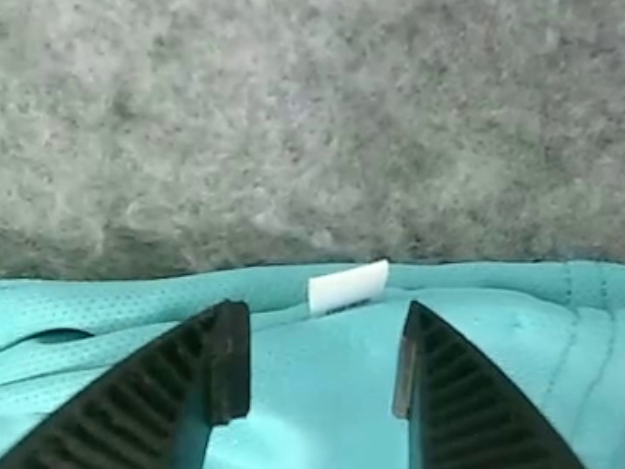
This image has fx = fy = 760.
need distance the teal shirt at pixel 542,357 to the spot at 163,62 0.091 metres
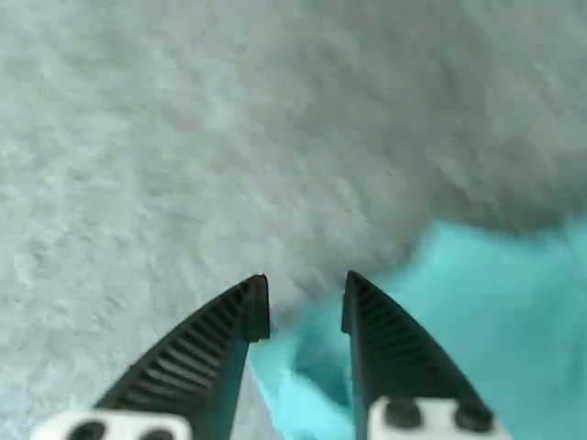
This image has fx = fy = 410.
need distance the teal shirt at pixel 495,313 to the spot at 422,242 0.044 metres
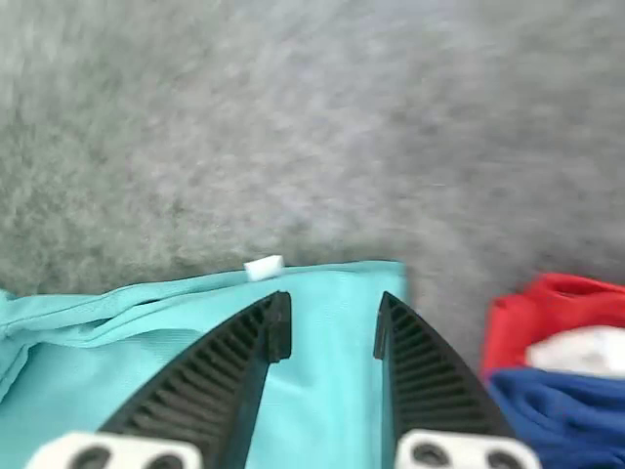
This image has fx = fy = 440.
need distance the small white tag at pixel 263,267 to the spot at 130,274 0.063 metres
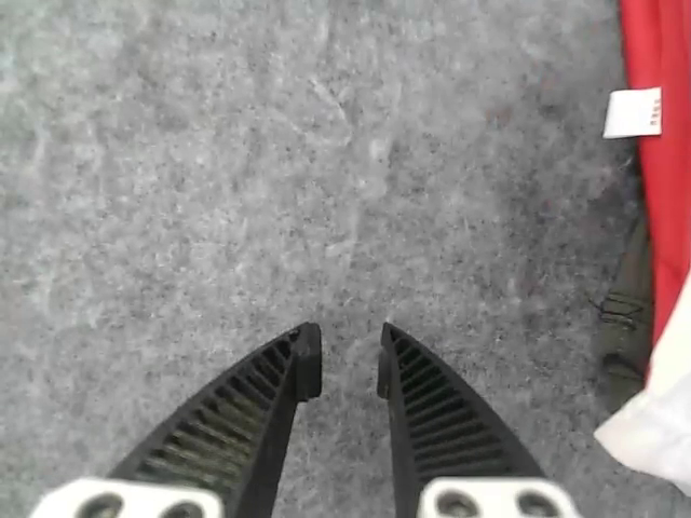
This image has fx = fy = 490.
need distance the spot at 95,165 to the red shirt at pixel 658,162 0.149 metres
